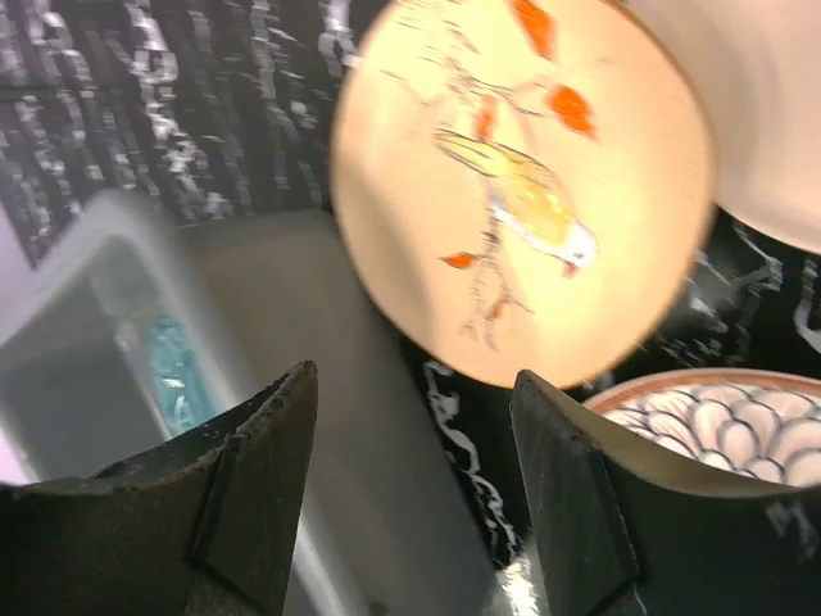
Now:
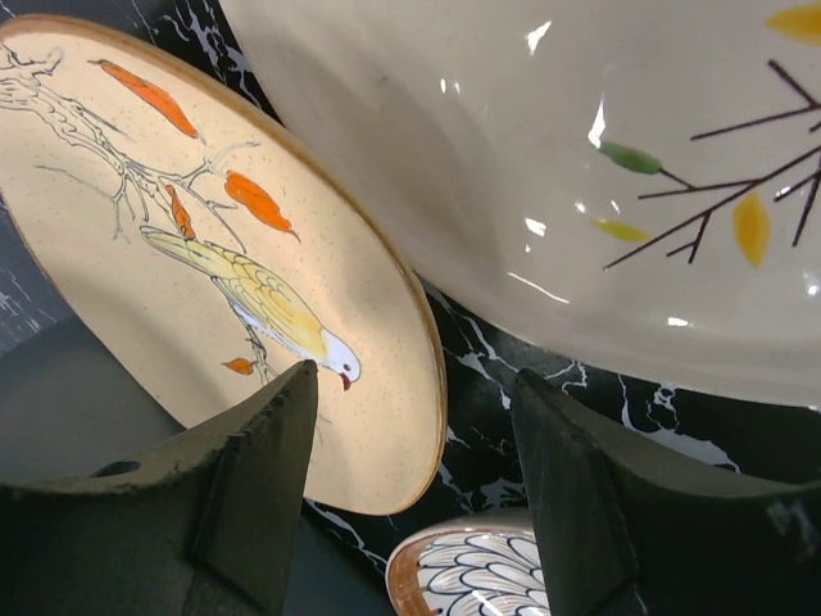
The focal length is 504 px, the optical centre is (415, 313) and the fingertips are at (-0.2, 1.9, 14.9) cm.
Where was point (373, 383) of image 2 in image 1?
[603, 270]
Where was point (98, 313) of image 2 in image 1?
[350, 199]
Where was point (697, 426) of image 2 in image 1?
out of view
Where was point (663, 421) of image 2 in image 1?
out of view
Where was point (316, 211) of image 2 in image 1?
[634, 119]
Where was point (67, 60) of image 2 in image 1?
out of view
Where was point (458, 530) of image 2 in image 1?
[666, 379]
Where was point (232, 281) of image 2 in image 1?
[501, 178]
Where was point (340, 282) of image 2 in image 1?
[619, 176]
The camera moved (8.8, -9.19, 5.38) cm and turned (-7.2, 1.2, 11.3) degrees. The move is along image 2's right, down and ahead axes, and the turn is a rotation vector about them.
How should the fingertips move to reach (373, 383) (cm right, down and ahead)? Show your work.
Same point in image 1: (603, 270)
Lens distortion: small
With the camera's turn undone = (603, 270) rotated by (7.2, -1.2, -11.3) degrees = (577, 170)
Shift in y = 170 - 383 = -213 px
Pixels from centre = 170 - 313 = -143 px
Depth = (focal length · move down - pixels from centre · move ahead) / shift = (504 · (-9.19) - (-143) · 5.38) / (-213) = (-4631.76 - (-769.34)) / (-213) = -3862.42 / (-213) = 18.1 cm
Right of the camera = (x - centre x) · depth / focal length = (373 - 415) · 18.1 / 504 = -1.5 cm
Down from the camera = (y - centre y) · depth / focal length = (383 - 313) · 18.1 / 504 = 2.5 cm
From the fingertips = (right, down, depth) - fingertips = (-1.5, 2.5, 18.1) - (-0.2, 1.9, 14.9) = (-1.3, 0.6, 3.2) cm
Between the fingers? no
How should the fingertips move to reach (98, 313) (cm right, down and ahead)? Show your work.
Same point in image 1: (350, 199)
Lens distortion: small
With the camera's turn undone = (350, 199) rotated by (7.2, -1.2, -11.3) degrees = (308, 147)
Shift in x = 308 - 98 = 210 px
Pixels from centre = 308 - 415 = -107 px
Depth = (focal length · move right - pixels from centre · move ahead) / shift = (504 · 8.8 - (-107) · 5.38) / 210 = (4435.2 - (-575.66)) / 210 = 5010.86 / 210 = 23.9 cm
Right of the camera ≈ -15.2 cm
Down from the camera ≈ 0.0 cm
From the fingertips = (right, down, depth) - fingertips = (-15.2, 0.0, 23.9) - (-0.2, 1.9, 14.9) = (-15.0, -1.9, 9.0) cm
Between the fingers? no
